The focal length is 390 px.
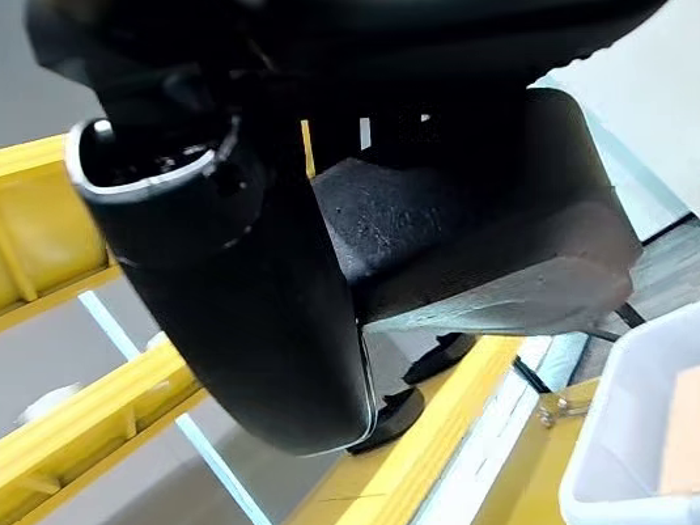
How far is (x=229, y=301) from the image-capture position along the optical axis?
6.1cm

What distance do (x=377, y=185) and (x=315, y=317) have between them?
0.032m

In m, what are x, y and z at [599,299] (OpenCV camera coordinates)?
(0.058, 0.008, 0.090)

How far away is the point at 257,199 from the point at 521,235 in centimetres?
4.9

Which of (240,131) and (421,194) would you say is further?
(421,194)

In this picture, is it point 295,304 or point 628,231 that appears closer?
point 295,304

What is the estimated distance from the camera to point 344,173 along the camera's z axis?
0.086 metres

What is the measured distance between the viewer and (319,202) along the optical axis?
86 millimetres

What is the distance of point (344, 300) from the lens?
7.1cm

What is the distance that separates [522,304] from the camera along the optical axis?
0.085m

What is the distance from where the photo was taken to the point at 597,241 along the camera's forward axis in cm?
7.7

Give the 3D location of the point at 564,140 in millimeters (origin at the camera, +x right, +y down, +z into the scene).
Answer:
(42, -24, 77)

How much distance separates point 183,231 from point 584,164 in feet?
0.242

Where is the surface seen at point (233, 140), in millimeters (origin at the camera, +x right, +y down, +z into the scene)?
(-15, -16, 52)

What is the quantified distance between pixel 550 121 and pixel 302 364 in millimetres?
67

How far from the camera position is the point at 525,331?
0.331 ft

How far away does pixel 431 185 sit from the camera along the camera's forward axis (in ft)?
0.257

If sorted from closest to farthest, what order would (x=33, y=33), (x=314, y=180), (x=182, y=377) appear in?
(x=33, y=33) < (x=314, y=180) < (x=182, y=377)

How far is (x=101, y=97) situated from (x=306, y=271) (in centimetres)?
3.7

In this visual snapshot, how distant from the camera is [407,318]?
7.9 cm

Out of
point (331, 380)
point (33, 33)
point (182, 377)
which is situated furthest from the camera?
point (182, 377)

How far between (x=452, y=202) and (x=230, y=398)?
55 mm
